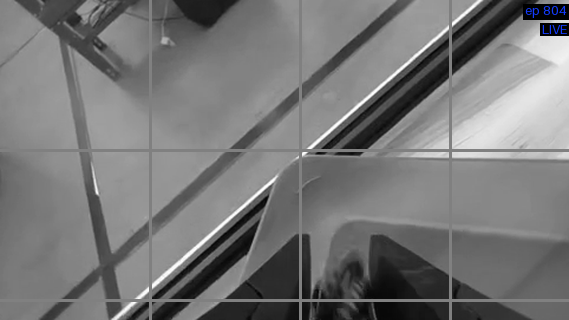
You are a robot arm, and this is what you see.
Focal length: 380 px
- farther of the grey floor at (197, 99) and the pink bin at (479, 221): the grey floor
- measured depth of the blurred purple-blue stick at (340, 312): 0.3 ft
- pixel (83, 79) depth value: 9.6 ft
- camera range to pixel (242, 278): 0.6 ft
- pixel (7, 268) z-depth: 6.7 ft
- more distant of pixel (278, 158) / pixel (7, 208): pixel (7, 208)
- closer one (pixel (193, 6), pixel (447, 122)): pixel (447, 122)
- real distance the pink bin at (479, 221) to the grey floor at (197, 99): 6.5 ft
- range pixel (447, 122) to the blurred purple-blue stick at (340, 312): 0.7 ft
